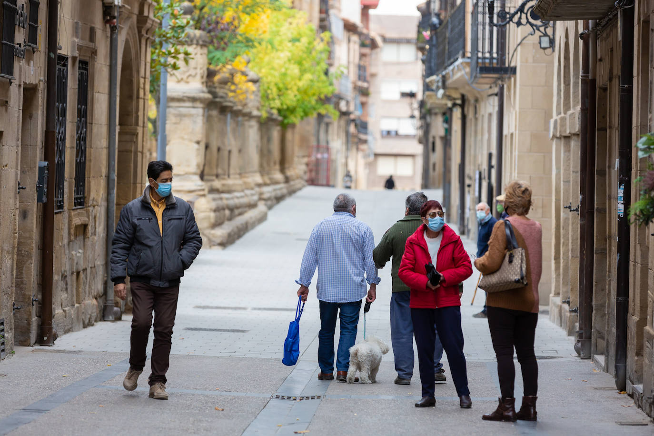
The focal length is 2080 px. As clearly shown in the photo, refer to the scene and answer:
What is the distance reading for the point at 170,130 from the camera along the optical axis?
43.3 metres

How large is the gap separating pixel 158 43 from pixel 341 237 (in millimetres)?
14700

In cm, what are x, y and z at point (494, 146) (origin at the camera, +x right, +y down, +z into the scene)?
(337, -144, 4191)

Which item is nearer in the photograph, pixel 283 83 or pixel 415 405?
pixel 415 405

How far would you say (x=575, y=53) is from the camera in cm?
2473

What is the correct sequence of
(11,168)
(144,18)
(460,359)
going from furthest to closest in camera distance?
(144,18)
(11,168)
(460,359)

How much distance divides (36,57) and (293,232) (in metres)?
35.9

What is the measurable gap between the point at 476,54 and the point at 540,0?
18870 millimetres

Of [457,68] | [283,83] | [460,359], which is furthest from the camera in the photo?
[283,83]

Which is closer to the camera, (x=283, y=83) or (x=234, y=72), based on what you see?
(x=234, y=72)

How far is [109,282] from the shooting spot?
84.0ft

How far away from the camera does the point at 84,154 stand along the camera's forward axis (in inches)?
936

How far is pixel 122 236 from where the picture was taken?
15.2 m

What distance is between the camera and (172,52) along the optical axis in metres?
30.8

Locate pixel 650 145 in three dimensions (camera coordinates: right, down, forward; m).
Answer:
(1.78, -0.40, 11.46)

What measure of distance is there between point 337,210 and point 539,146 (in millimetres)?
14590

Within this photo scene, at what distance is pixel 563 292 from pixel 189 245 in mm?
11355

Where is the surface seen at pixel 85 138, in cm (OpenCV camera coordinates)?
(-276, -91, 2383)

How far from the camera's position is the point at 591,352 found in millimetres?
20328

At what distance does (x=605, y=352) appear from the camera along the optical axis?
1883cm

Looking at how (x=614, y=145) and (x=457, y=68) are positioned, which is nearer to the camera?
(x=614, y=145)

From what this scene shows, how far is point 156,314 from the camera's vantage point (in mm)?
15445

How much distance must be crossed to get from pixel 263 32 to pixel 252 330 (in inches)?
1337
